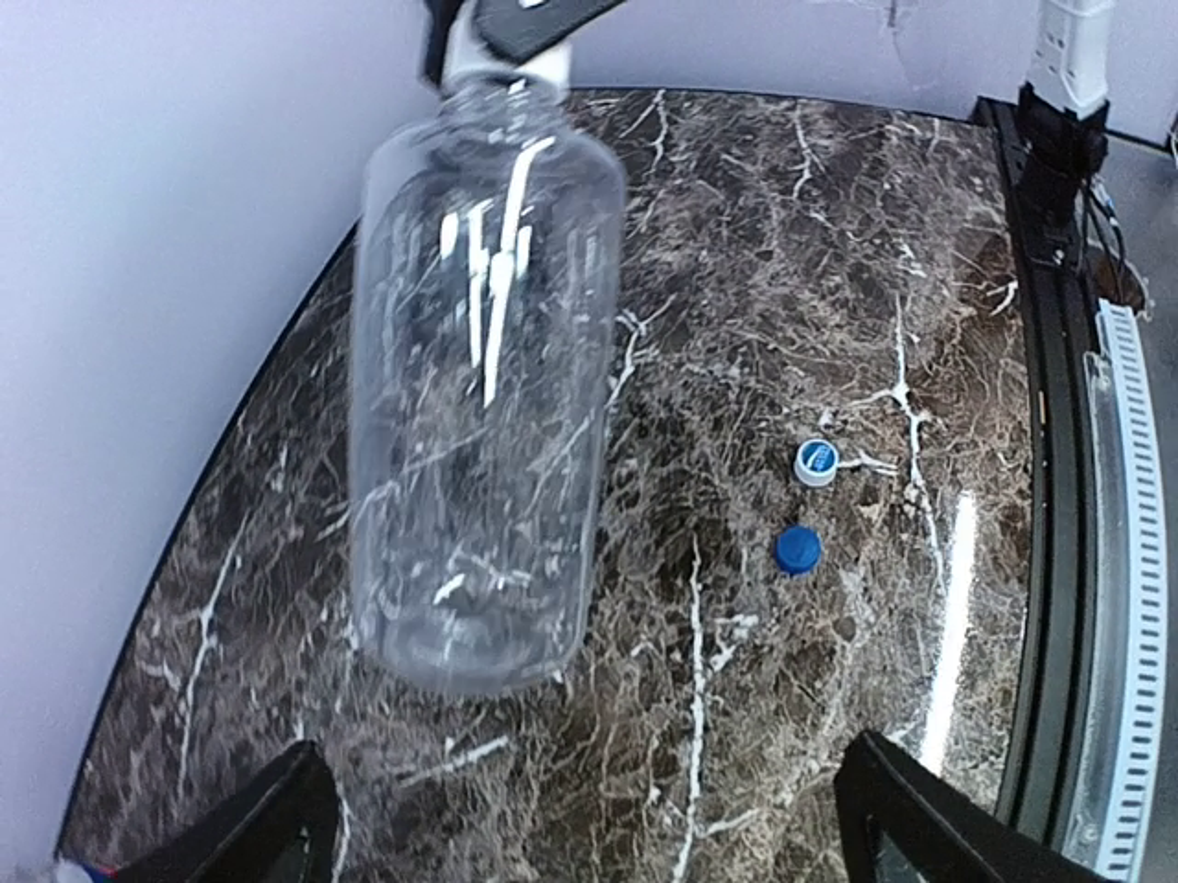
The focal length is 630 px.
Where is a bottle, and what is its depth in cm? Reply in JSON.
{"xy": [485, 304], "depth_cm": 13.2}
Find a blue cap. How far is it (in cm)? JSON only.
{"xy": [799, 547], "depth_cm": 39.4}
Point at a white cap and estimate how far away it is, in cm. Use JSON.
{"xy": [816, 464], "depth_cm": 41.5}
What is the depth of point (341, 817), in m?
0.371
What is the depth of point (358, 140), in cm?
69.4
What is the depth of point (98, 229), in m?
0.416
